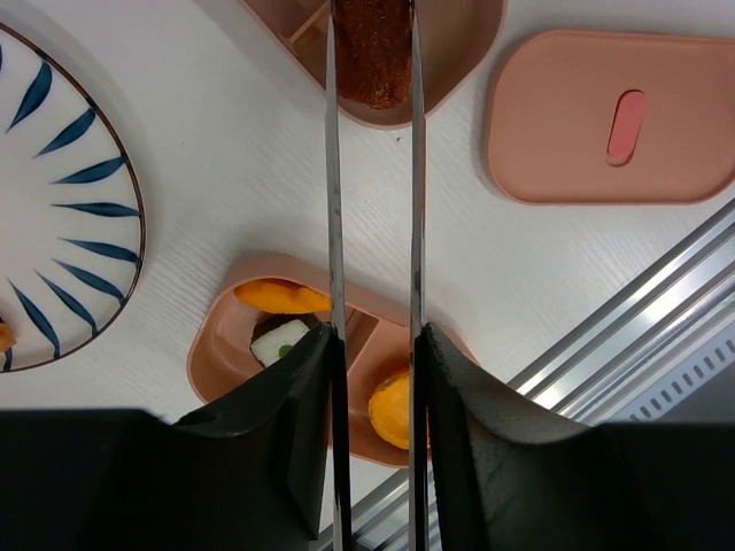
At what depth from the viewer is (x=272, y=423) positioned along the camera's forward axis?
7.0cm

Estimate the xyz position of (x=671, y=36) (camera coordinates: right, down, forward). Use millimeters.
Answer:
(177, -142, 263)

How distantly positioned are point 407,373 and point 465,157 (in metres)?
0.146

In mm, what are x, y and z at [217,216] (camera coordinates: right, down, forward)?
(-94, -36, 271)

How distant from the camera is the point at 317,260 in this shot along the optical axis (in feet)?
0.958

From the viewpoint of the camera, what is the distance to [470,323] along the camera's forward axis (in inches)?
12.94

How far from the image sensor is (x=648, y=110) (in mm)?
280

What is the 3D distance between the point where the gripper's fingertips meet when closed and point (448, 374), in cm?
5.2

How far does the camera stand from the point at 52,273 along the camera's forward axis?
0.261 m

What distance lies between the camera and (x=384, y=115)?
24.2cm

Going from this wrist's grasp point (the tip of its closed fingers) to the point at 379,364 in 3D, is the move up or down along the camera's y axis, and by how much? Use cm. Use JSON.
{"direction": "down", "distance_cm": 4.3}

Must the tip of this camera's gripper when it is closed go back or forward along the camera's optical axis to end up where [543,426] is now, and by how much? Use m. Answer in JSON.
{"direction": "back", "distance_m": 0.079}

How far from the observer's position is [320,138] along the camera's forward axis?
0.262m

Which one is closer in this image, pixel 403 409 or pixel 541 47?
pixel 541 47

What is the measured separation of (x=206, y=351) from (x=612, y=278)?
11.53 inches

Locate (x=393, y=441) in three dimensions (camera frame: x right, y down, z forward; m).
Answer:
(0.014, 0.118, 0.319)

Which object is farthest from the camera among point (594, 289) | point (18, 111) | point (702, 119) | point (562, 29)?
point (594, 289)

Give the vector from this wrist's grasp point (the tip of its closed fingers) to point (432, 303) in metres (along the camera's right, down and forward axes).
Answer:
(0.041, 0.000, 0.168)

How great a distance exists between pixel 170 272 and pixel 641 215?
0.322m

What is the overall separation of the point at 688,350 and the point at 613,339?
0.073 metres

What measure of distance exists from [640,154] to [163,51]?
293 millimetres

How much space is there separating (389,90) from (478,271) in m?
0.177

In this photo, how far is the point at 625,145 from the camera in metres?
0.287

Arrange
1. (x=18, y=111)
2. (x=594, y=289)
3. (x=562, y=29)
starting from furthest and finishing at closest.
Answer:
(x=594, y=289)
(x=562, y=29)
(x=18, y=111)

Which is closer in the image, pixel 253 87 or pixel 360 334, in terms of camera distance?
pixel 253 87

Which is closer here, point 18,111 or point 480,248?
point 18,111

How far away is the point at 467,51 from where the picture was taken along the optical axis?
0.244 meters
